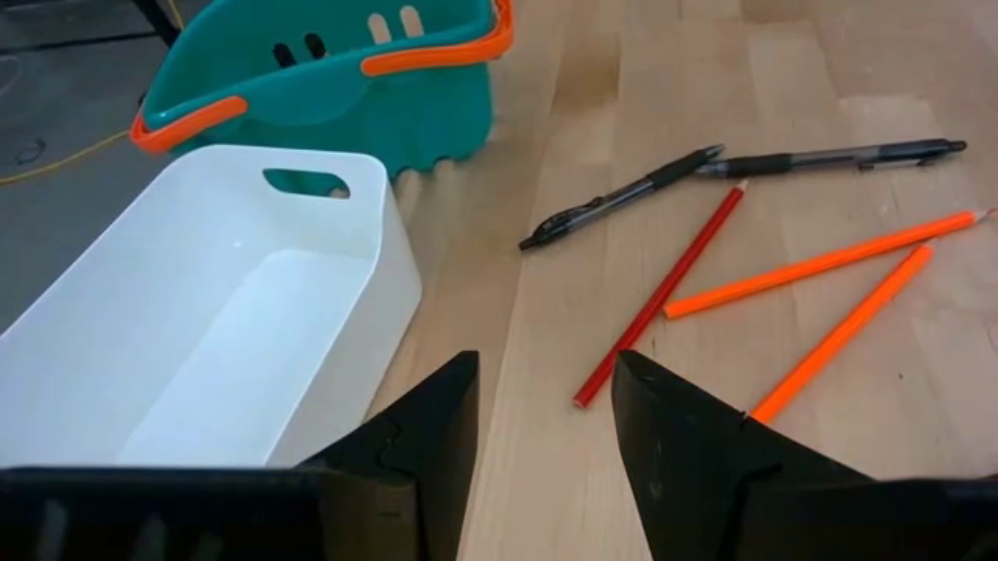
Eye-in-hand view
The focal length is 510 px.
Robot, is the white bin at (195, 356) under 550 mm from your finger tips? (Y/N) Y.
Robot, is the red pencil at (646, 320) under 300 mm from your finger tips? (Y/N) Y.
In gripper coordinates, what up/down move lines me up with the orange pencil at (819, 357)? Down by 52 mm.
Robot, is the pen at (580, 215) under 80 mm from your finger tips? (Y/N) N.
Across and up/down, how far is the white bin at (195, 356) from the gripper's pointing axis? Left by 188 mm, down by 82 mm.
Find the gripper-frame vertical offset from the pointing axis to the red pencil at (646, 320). Down by 47 mm.
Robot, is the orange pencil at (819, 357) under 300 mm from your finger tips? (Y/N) Y.
